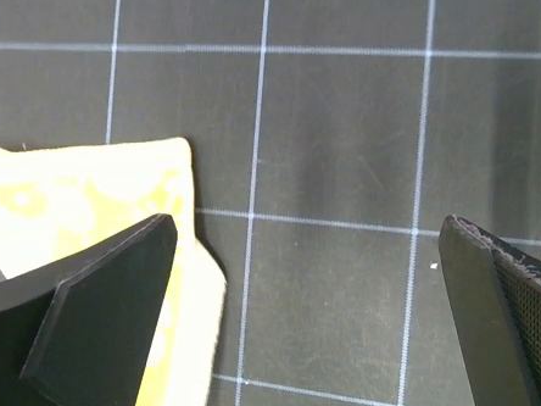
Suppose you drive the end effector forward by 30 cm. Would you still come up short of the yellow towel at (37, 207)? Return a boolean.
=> false
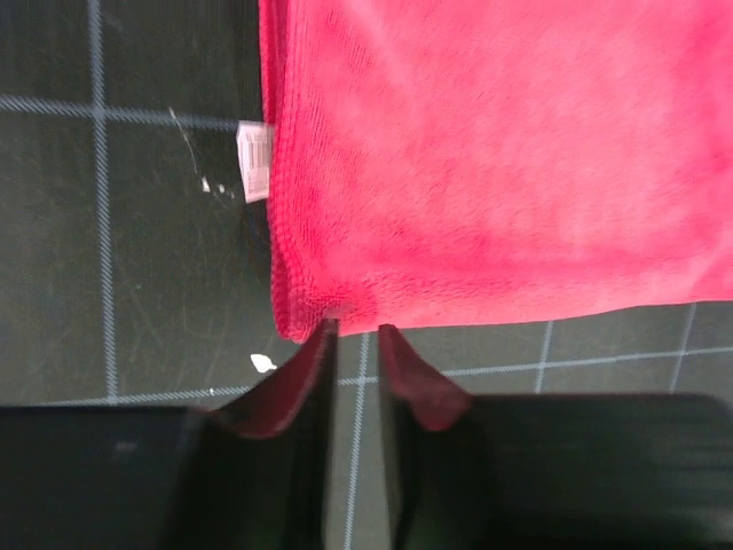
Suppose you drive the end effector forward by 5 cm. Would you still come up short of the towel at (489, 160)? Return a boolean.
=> true
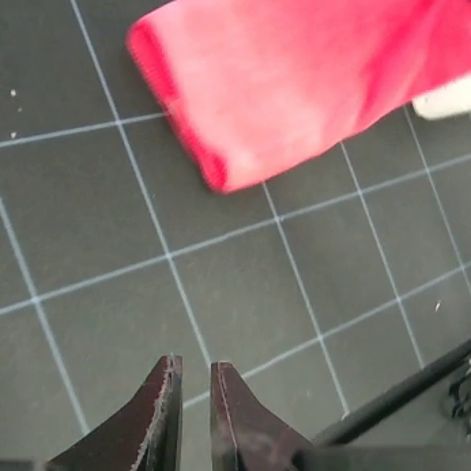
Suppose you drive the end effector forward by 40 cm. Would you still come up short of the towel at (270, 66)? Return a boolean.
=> false
